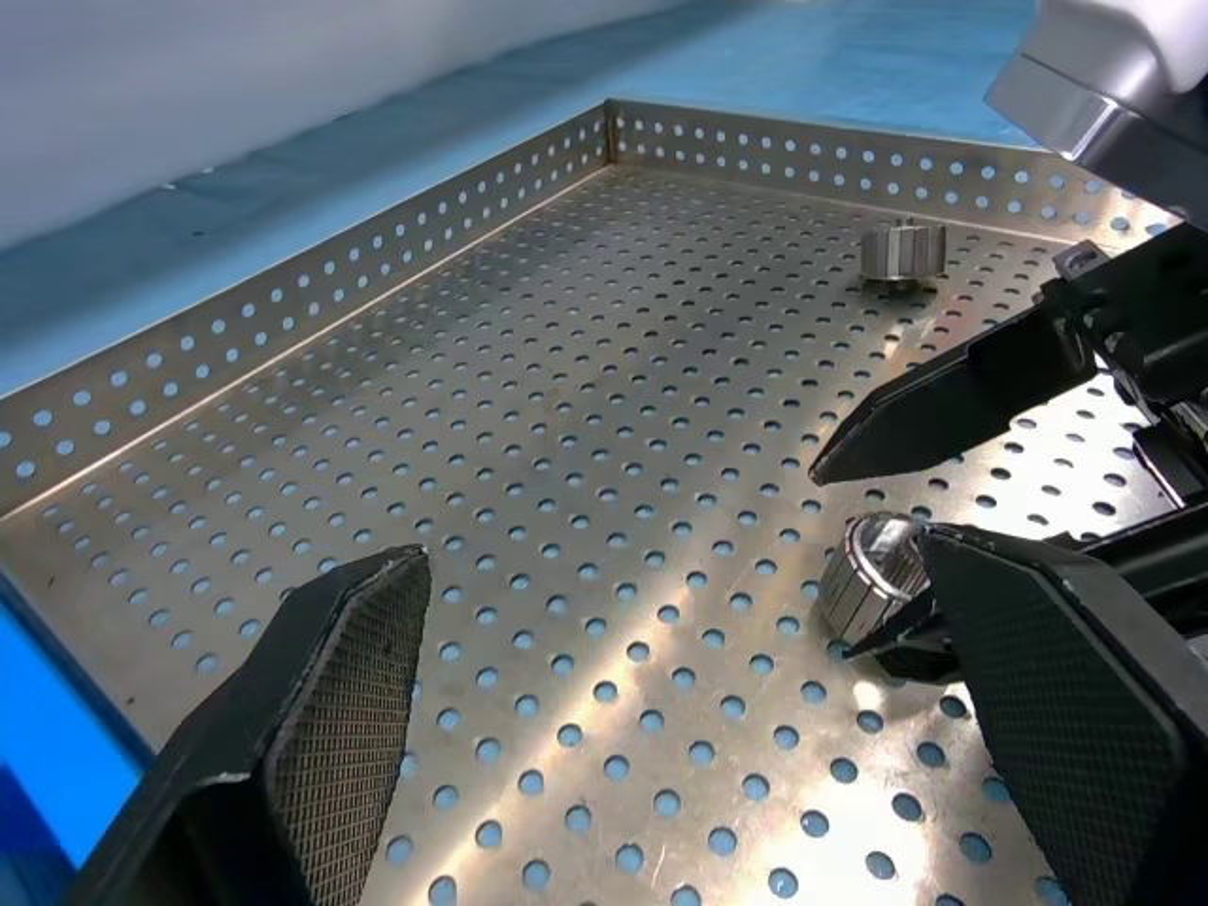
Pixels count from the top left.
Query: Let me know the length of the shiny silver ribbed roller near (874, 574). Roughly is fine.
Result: about 4cm
